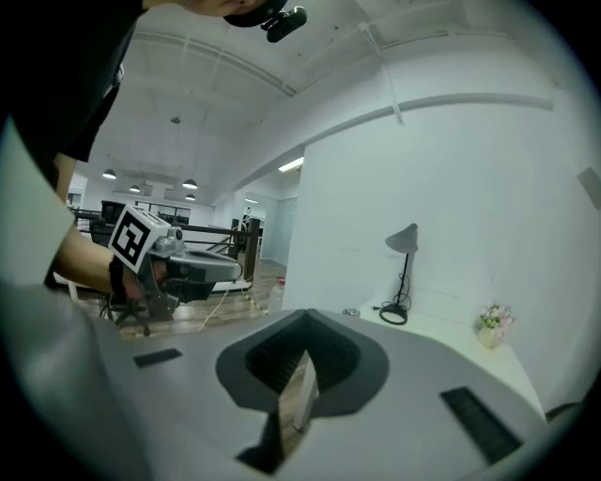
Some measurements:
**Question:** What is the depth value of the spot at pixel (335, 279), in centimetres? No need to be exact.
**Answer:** Its depth is about 105 cm.

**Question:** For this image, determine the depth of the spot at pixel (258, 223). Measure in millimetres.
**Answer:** Depth: 2428 mm.

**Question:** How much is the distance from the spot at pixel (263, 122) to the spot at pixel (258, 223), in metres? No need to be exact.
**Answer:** Roughly 2.32 m in a straight line.

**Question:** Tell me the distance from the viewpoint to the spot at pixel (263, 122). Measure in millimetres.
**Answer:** It's 2562 mm away.

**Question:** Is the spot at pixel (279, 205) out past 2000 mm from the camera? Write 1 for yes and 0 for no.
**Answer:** 1

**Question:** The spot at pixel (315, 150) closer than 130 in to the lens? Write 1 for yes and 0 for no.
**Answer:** 1

